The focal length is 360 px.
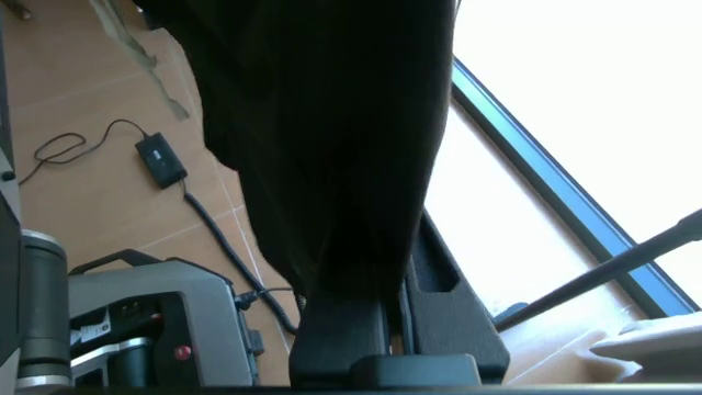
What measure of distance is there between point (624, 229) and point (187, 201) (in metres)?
1.395

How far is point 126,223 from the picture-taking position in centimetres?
115.6

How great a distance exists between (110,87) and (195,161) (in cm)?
57.3

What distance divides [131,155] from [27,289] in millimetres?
1071

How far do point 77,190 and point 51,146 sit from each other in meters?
0.253

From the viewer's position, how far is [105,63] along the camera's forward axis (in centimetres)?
151.9

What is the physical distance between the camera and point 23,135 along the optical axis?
4.345ft

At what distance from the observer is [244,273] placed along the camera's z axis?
42.39 inches

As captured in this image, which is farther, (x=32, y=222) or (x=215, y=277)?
(x=32, y=222)

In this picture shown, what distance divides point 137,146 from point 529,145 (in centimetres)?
136.4

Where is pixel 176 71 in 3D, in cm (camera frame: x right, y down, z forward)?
(-73.9, -53.7, 149.6)

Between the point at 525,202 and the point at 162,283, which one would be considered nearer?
the point at 162,283

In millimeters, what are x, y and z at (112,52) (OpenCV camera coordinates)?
(-1055, -648, 1554)

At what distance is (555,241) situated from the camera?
1047mm

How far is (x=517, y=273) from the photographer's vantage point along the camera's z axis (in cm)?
99.3

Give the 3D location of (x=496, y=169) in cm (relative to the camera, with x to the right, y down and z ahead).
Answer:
(47.8, -9.3, 115.7)

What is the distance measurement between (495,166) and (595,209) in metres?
0.324

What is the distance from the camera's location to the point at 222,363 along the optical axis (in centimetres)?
73.1

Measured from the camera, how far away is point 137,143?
4.164 feet

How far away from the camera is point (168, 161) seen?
1229mm
